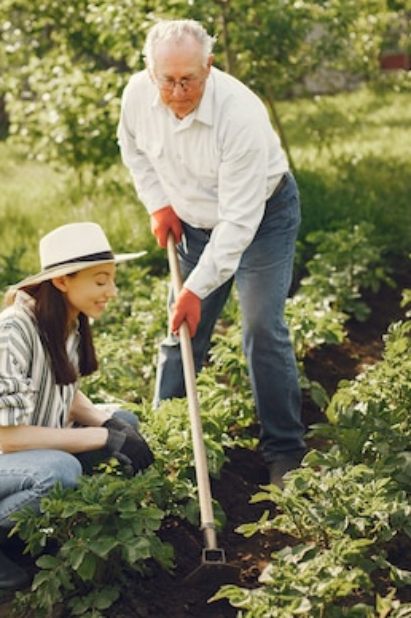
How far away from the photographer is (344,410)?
4411mm

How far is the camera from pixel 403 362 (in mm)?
4577

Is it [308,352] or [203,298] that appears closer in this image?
[203,298]

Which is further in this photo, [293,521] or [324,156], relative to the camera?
[324,156]

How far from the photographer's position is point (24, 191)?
10398 millimetres

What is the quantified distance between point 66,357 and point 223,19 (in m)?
4.29

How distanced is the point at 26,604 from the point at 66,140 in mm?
4967

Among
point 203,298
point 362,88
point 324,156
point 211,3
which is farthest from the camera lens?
point 362,88

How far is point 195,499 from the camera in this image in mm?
4146

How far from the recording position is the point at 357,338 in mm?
6393

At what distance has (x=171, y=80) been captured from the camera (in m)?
4.21

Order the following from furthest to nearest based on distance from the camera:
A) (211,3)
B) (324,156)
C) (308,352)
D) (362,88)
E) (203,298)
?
(362,88) > (324,156) > (211,3) > (308,352) > (203,298)

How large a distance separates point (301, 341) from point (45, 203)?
164 inches

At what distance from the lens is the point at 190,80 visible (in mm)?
4200

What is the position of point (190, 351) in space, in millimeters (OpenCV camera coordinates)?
(-52, 144, 4278)

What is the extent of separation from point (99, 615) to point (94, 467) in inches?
24.4

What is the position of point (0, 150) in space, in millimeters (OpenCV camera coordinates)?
(-2604, -2015, 15676)

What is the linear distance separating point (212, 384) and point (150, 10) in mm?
4138

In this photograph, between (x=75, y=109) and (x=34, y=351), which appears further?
(x=75, y=109)

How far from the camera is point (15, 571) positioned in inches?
156

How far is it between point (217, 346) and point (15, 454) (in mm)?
1436

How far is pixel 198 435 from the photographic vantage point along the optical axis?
4.09 meters

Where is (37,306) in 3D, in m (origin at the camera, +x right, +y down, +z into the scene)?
(-0.54, -0.01, 4.01)
